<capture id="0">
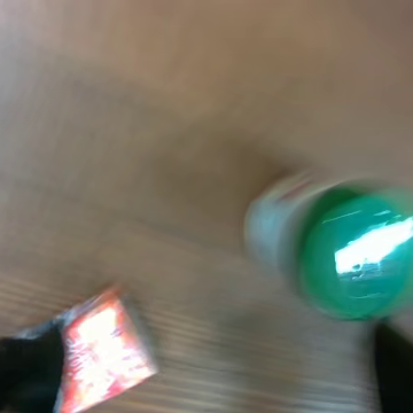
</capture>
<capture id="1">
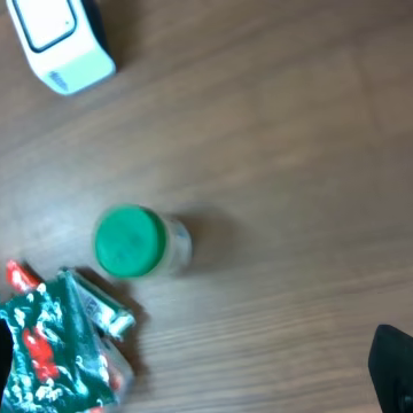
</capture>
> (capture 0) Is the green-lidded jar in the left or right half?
Right
